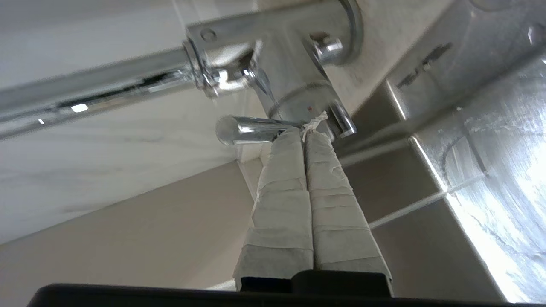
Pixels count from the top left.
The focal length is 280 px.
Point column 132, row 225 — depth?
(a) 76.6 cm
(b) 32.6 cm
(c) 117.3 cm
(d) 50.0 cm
d
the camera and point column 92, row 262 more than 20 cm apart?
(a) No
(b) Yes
b
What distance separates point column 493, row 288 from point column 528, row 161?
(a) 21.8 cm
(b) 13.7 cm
a
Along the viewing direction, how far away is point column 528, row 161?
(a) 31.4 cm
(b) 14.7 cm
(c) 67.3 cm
a
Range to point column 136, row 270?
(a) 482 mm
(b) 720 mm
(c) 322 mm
a
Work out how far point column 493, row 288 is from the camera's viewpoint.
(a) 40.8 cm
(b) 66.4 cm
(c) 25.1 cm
a
